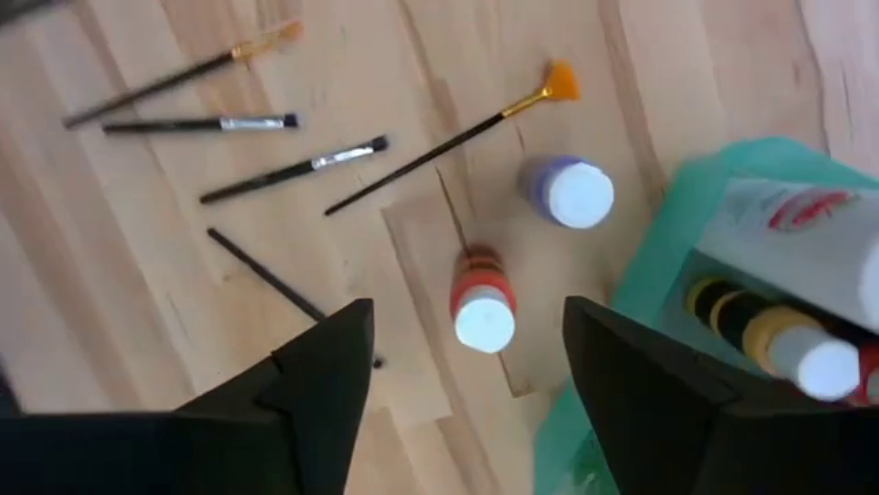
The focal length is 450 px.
Vertical direction in the photo, the red paint bottle seen at (482, 303) to the fan-tipped brush seen at (453, 140): up.
the depth move for the purple bottle seen at (569, 191) to reach the fan-tipped brush seen at (453, 140), relative to the camera, is farther
best vertical move in the frame to get closer to the purple bottle seen at (569, 191): up
On the horizontal axis of the image, the purple bottle seen at (569, 191) is positioned relative to the gripper on the right.
